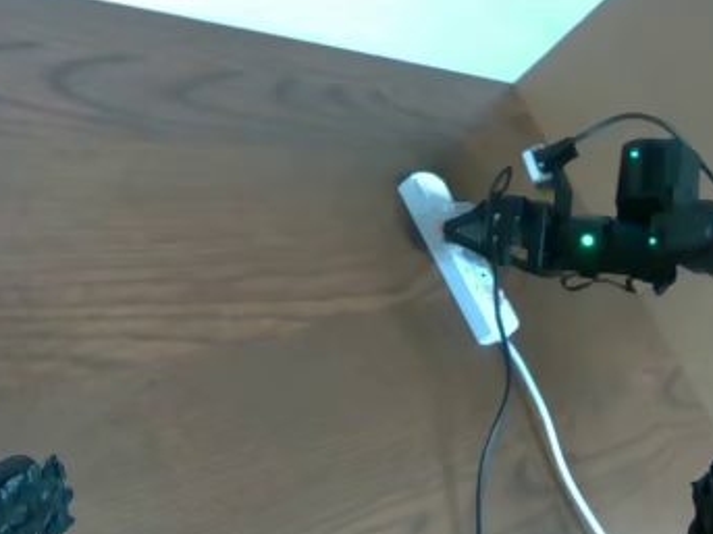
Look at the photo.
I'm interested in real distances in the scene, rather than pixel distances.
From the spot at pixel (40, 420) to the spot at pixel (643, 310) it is 866 mm.
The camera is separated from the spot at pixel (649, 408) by 872 mm.
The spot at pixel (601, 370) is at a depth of 843 mm.
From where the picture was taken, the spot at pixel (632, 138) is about 1002 mm away.
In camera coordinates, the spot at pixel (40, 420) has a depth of 412 mm.
